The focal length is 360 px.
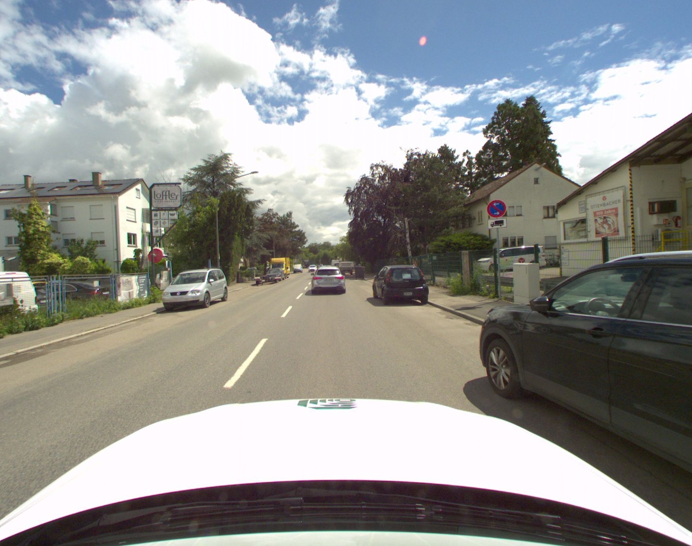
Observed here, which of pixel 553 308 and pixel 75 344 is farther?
pixel 75 344

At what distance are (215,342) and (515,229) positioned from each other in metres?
32.2

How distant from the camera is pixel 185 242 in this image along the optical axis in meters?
31.0

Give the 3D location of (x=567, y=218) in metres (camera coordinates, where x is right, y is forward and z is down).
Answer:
(11.94, 20.29, -2.94)

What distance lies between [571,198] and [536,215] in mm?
14829

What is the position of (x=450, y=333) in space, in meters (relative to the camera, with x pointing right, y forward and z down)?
(2.22, 7.92, 1.27)

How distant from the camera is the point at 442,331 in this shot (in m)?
8.03

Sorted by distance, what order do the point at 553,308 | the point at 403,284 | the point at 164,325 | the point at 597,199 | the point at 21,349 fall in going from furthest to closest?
the point at 597,199, the point at 403,284, the point at 164,325, the point at 21,349, the point at 553,308

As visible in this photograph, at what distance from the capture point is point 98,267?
1217 inches

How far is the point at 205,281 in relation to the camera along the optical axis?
14.7 m

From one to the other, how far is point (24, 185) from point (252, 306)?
4112cm

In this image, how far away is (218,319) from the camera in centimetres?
1046

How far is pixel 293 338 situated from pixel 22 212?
4093 centimetres

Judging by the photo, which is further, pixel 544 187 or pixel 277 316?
pixel 544 187

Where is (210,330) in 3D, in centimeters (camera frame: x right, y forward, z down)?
(-334, 854, 137)

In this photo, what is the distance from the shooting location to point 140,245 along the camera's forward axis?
39342mm

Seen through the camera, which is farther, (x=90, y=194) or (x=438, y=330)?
(x=90, y=194)

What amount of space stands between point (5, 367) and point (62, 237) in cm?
3734

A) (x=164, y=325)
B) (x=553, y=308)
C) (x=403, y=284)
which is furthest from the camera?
(x=403, y=284)

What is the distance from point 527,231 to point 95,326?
33603mm

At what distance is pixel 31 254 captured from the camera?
97.2 feet

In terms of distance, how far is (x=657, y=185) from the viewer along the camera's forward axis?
16.0 metres

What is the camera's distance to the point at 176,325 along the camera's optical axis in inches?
380
